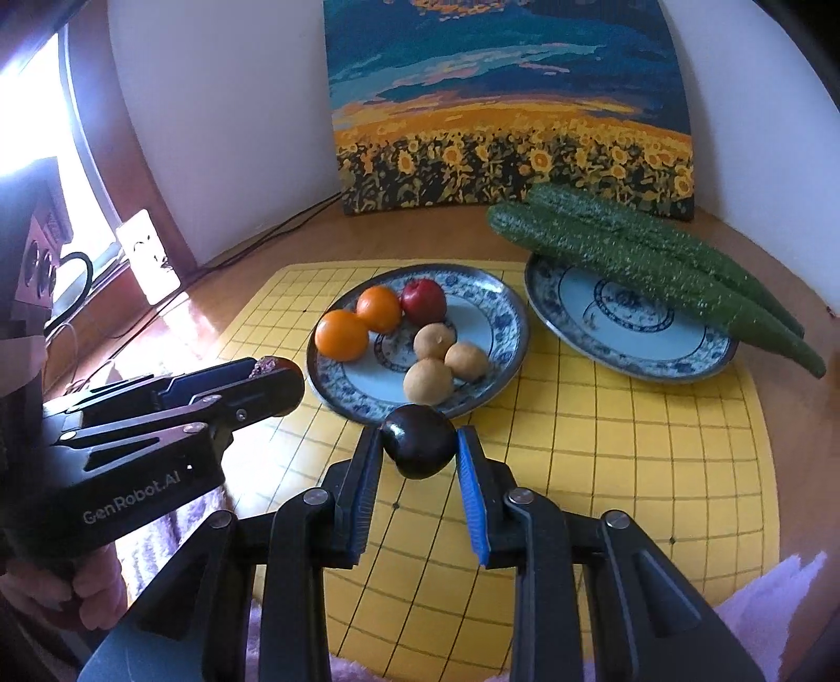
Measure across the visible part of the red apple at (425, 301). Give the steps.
Real span ≈ 2.9 cm
Edge pixels: (401, 306), (445, 297)
Span in pixels = sqrt((445 - 401)^2 + (306 - 297)^2) = 45 px
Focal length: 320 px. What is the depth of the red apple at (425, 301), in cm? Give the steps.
Depth = focal length * real span / span in pixels = 320 * 2.9 / 45 = 20.6 cm
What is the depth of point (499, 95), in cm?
29.3
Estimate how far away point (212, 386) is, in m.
0.137
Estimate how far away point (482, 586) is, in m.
0.113
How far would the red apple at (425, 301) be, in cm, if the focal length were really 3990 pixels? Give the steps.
Depth = focal length * real span / span in pixels = 3990 * 2.9 / 45 = 257.1 cm
